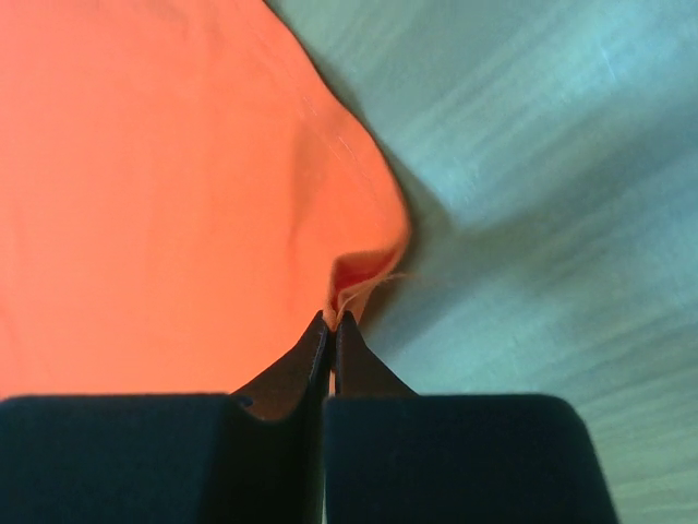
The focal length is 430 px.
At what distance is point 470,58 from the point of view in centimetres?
15.6

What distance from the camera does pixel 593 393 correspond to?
0.17m

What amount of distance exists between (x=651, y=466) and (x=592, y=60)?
0.15 meters

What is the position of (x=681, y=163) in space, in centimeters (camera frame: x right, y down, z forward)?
(10.6, -3.2, 13.6)

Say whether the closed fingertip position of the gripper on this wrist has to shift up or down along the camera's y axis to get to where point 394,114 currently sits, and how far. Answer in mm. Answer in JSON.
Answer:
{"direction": "up", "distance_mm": 81}

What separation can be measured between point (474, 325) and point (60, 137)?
298mm

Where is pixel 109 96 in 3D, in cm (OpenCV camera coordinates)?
(-14.6, -10.1, 25.6)

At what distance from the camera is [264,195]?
21.8 centimetres

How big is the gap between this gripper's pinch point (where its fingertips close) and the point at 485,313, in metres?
0.07

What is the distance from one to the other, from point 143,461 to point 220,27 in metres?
0.22

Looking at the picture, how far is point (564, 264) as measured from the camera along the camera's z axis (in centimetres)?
16.1

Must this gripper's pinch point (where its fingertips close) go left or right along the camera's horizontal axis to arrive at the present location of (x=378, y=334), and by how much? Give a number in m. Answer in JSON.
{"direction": "right", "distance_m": 0.019}

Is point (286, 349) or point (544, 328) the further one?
point (286, 349)

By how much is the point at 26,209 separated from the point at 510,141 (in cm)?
36.9

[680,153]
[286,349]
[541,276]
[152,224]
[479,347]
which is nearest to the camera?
[680,153]

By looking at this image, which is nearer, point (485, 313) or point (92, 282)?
point (485, 313)

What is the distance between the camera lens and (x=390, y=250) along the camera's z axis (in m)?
0.19

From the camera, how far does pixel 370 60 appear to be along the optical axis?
175 mm

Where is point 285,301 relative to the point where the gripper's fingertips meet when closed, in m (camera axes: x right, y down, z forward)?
(-0.030, 0.001, 0.084)

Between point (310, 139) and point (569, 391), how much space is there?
0.15m

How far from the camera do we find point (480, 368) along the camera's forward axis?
19.0 cm

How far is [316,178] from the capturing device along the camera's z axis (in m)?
0.20

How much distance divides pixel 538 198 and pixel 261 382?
124 mm

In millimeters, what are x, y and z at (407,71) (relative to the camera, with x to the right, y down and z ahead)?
(22, -76, 169)

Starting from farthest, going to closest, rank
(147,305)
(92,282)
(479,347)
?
(92,282) > (147,305) > (479,347)

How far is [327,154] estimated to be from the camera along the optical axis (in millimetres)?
194
